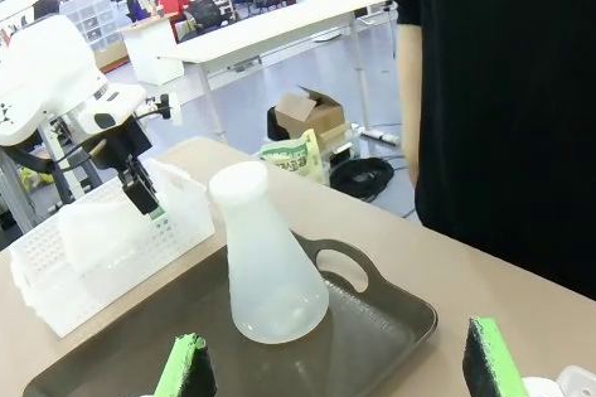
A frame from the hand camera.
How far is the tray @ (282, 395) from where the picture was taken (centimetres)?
39.7 cm
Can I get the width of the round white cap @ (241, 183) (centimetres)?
4.9 cm
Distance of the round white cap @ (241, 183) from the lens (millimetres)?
366 mm
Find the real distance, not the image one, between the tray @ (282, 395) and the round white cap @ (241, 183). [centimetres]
19.2 cm
